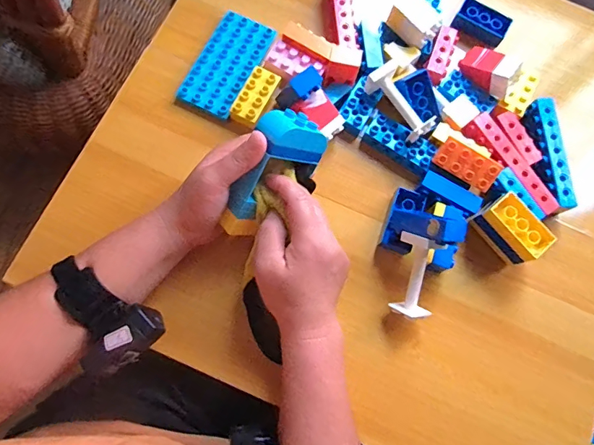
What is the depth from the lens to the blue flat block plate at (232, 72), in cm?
48.8
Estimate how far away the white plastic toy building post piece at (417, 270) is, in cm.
41.6
